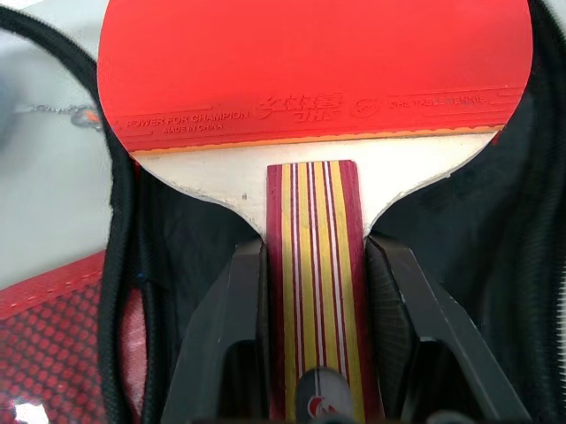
1. For this image, determine the depth of the point at column 496, row 114. Give it in millimetres.
About 97 millimetres.
2. Can you tell how far the table tennis paddle seen at column 309, row 79 is from the camera? Give it in millimetres.
About 103 millimetres.
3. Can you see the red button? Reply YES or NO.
NO.
4. Work out how far the point at column 14, row 341 is from the camera's viewpoint. Give it in millimetres.
About 122 millimetres.
